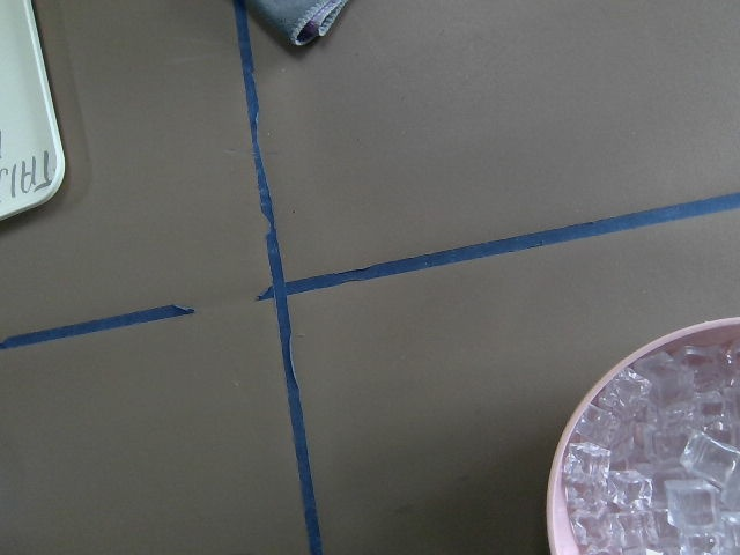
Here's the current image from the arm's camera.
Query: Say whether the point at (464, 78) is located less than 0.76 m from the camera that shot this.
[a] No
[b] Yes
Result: b
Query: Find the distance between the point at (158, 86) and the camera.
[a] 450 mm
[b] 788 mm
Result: a
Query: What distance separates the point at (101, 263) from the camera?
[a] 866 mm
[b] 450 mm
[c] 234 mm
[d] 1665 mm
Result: b
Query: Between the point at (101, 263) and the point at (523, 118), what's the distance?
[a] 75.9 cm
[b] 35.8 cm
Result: b
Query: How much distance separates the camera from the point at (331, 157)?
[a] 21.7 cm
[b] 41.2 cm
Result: b
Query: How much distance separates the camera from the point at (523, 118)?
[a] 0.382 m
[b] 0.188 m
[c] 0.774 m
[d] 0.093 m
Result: a
